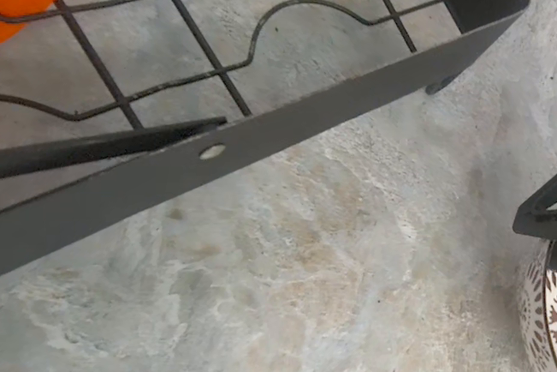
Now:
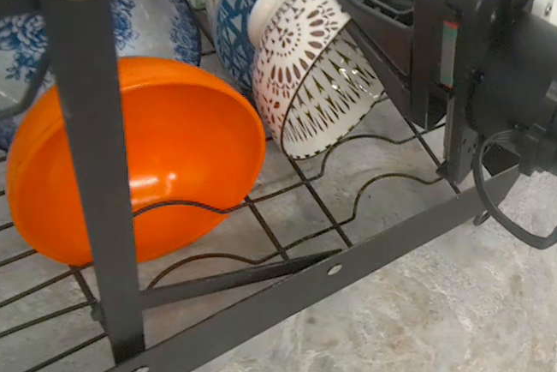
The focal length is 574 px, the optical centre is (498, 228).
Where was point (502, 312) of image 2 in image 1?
[456, 219]
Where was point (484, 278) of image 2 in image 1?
[435, 169]
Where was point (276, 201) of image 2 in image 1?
[118, 16]
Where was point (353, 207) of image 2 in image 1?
[250, 43]
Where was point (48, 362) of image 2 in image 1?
out of view
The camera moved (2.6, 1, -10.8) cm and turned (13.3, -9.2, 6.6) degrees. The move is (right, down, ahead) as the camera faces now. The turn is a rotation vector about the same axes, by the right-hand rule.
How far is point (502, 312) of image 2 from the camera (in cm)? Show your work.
In image 1: (456, 219)
Lens distortion: small, but non-square pixels can throw off triangulation
Depth by eye ≈ 40.0 cm
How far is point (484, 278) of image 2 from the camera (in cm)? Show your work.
In image 1: (435, 169)
Lens distortion: small
Without the rotation = (435, 169) rotated by (-13.3, 9.2, -6.6) degrees = (529, 305)
Parallax in x = 529 − 484 = 45 px
Pixels from centre = 529 − 498 = 31 px
Depth = (focal length × move right − pixels from centre × move ahead) / parallax = (574 × 2.6 − 31 × (-10.8)) / 45 = (1492.4 − (-334.8)) / 45 = 1827.2 / 45 = 40.6 cm
